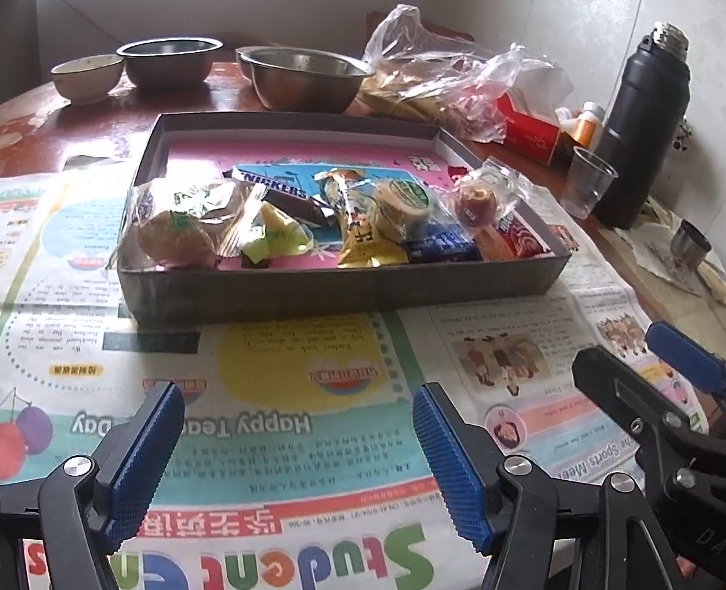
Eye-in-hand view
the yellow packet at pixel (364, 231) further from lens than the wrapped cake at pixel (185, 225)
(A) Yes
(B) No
(A) Yes
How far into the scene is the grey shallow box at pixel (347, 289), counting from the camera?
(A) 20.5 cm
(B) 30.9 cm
(A) 20.5 cm
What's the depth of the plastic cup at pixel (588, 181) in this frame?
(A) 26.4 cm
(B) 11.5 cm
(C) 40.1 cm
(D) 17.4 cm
(C) 40.1 cm
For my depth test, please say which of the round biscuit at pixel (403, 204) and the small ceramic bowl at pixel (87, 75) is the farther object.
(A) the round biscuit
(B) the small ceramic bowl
(B) the small ceramic bowl
